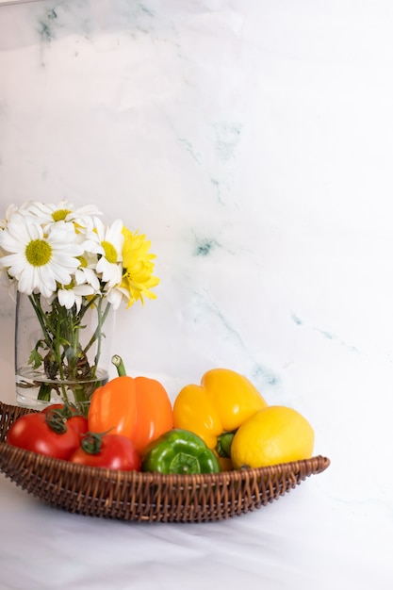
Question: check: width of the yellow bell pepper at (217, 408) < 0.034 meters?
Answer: No.

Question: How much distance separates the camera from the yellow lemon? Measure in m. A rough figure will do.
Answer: 1.05 meters.

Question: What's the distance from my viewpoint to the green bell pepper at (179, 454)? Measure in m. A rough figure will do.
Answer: 1.03 meters.

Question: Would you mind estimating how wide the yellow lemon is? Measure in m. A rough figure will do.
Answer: 0.06 meters.

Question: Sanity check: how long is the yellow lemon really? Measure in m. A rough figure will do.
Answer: 0.08 meters.

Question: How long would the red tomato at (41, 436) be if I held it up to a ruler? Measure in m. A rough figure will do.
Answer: 0.07 meters.

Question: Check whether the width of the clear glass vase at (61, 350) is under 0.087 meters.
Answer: No.

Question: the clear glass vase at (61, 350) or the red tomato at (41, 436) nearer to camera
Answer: The red tomato.

